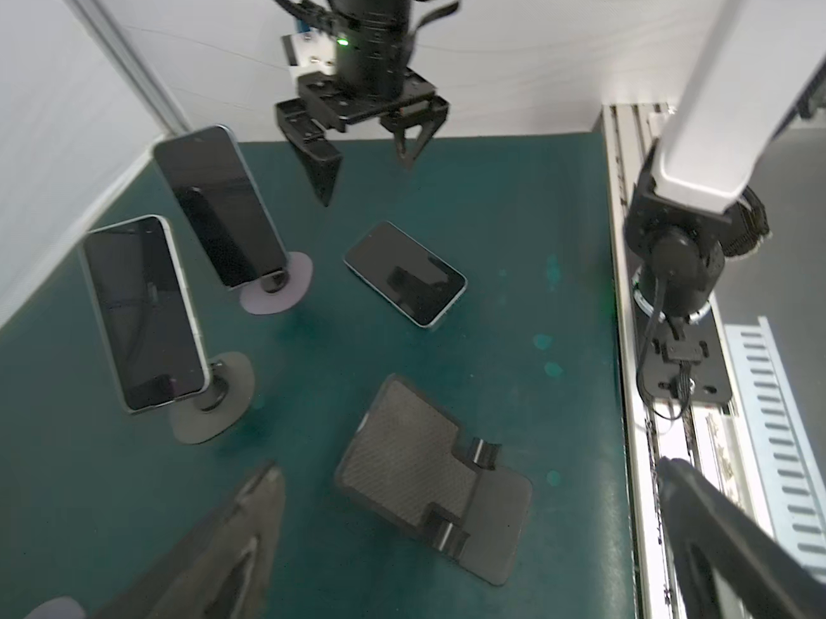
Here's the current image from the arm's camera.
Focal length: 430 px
The z-distance from the camera to the phone at 420,283 is 18in.
Centering the tool tip on the phone at 420,283 calls for a sideways translation of 2in left.
